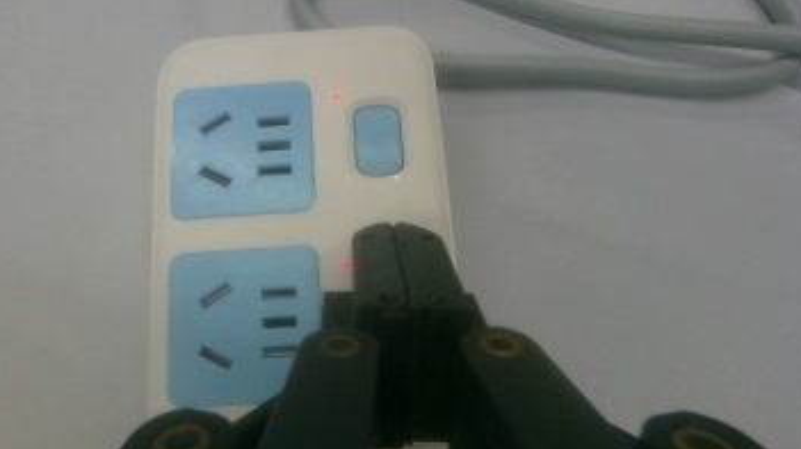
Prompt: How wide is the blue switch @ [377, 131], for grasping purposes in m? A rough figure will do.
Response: About 0.01 m.

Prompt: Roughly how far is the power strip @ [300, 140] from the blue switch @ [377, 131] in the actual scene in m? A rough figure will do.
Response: About 0.02 m.

